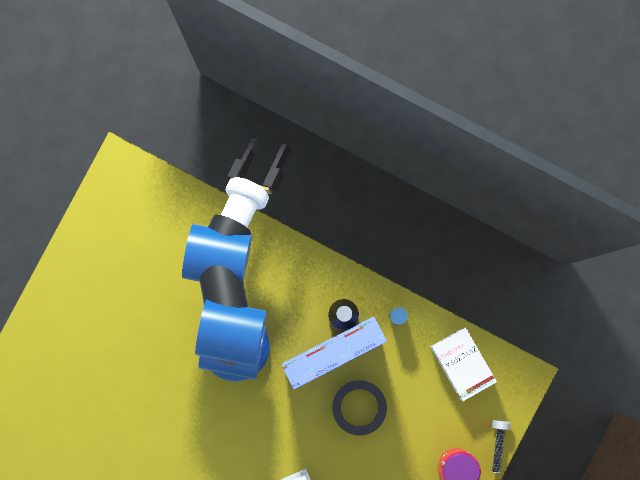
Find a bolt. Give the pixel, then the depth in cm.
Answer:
[499, 443], 332.7 cm

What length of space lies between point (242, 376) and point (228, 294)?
0.232m

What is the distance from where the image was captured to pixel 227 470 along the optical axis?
335.0cm

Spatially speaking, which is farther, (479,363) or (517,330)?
(517,330)

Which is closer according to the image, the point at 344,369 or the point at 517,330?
the point at 344,369

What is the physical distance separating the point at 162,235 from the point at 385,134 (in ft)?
1.826

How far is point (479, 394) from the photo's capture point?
3.358 m

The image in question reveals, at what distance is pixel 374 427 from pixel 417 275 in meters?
0.954

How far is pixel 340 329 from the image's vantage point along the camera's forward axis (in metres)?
3.357

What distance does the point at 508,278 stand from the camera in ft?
13.873

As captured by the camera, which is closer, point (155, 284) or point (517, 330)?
point (155, 284)

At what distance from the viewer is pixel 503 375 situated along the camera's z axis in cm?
336.1

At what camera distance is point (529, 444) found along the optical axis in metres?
4.204

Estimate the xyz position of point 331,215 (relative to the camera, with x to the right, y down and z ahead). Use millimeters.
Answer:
(30, -63, 4238)

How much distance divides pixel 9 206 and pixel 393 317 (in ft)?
4.478

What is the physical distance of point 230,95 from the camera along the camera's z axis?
425.6cm

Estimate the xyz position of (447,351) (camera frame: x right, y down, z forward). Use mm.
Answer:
(256, 224, 3300)

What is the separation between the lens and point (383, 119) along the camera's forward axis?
3.384m
